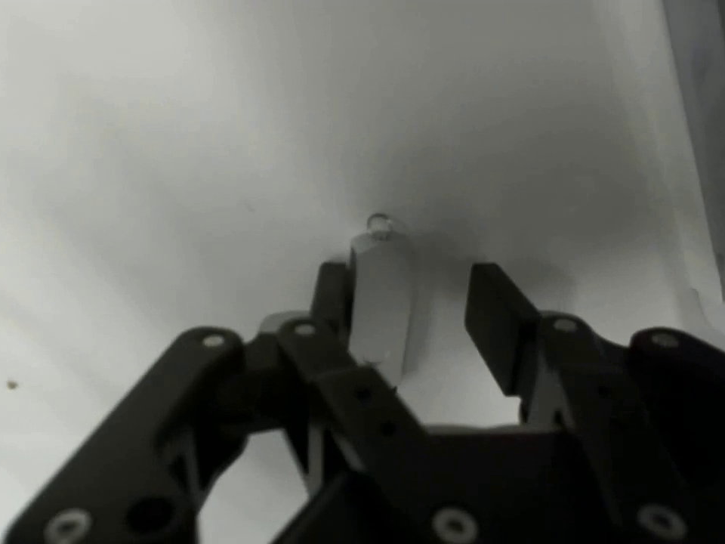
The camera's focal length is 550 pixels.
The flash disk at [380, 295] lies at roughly 6.7 in from the camera.
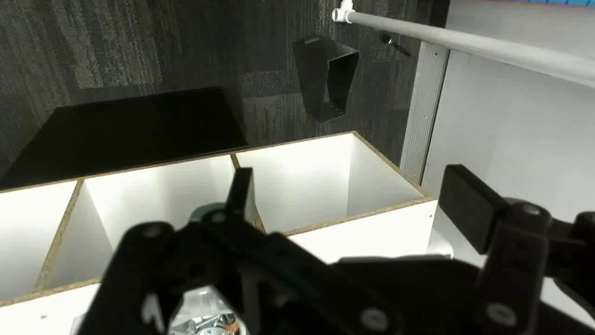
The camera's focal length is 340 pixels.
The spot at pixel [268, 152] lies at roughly 29.8 in from the camera.
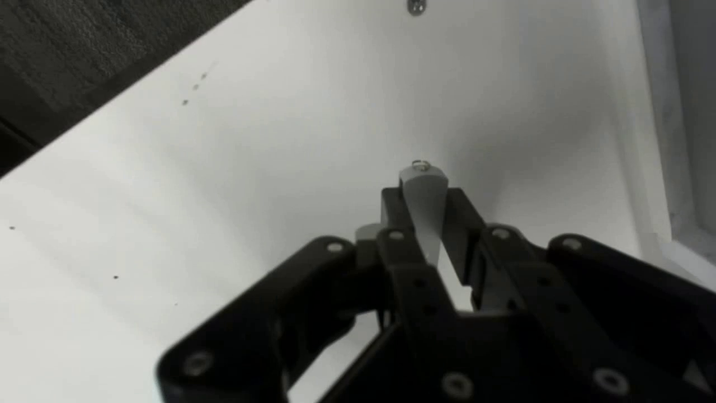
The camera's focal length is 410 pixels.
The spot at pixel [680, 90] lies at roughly 7.3 in from the camera.
